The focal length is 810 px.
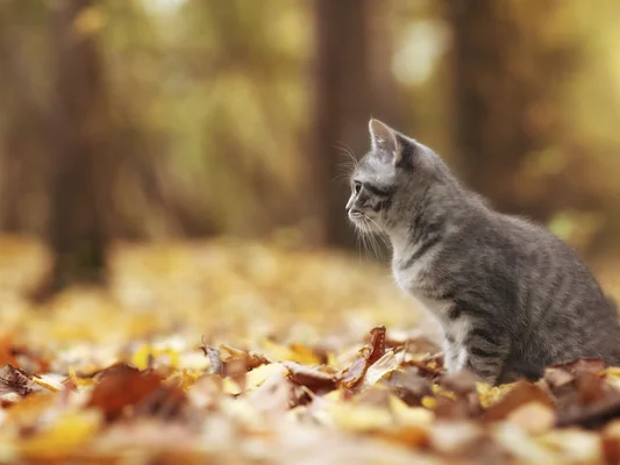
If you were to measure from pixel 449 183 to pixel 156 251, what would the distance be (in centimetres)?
688

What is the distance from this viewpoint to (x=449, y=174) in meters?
3.15

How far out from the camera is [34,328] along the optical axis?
512 cm

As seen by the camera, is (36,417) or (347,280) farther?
(347,280)

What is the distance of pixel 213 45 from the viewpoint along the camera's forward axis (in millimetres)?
10927

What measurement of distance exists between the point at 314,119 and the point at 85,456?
794cm

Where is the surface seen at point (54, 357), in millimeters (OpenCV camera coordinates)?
(-1173, 573, 3688)

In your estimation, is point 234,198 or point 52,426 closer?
point 52,426

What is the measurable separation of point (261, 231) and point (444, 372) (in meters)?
9.43

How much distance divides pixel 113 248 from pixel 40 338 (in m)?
4.76

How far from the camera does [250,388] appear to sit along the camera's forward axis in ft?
8.03

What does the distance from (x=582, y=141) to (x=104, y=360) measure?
30.9 ft

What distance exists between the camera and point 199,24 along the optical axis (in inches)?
425

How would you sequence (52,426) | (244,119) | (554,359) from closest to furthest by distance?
(52,426), (554,359), (244,119)

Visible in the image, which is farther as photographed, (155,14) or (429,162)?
(155,14)

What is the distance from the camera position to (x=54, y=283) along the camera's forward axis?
674 cm

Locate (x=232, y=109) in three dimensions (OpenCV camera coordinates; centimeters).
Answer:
(-107, -169, 1109)

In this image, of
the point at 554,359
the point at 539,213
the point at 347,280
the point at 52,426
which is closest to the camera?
the point at 52,426

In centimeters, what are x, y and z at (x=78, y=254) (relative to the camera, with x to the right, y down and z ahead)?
(-200, 19, 695)

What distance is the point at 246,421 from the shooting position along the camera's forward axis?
72.7 inches

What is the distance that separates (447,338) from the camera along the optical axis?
9.60 ft

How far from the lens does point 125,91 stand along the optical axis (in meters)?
10.0

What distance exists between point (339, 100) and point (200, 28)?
2.80 meters
